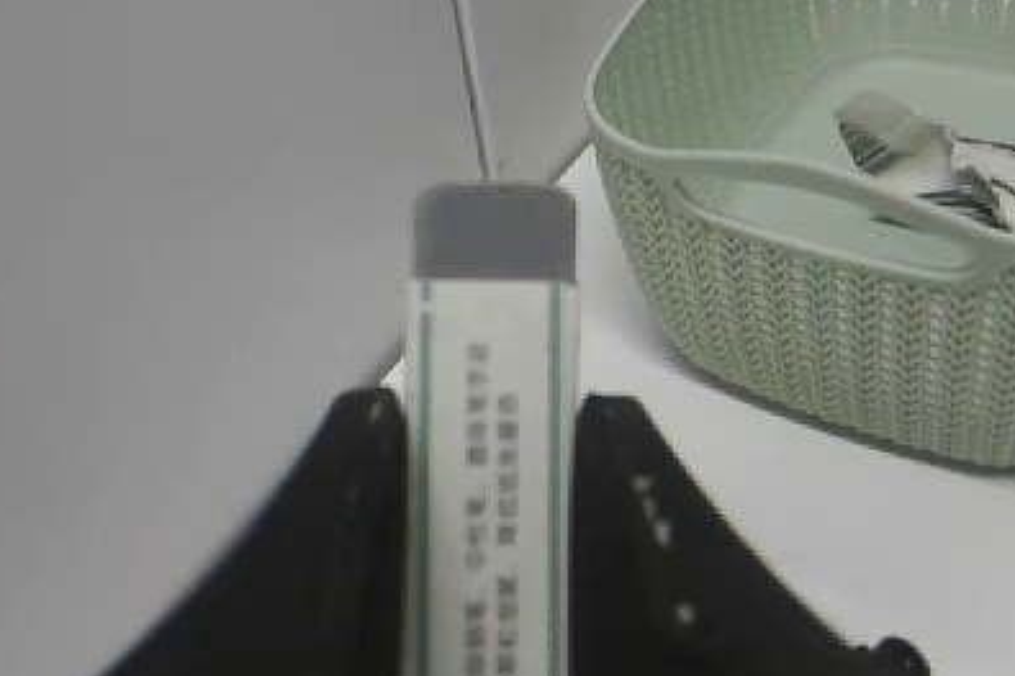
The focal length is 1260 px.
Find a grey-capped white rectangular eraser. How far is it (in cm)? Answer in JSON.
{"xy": [489, 481], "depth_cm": 10.3}
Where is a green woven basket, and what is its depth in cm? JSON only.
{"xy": [869, 278], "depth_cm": 29.5}
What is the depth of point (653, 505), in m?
0.095
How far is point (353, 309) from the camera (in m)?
0.379
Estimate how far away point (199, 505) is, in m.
0.338
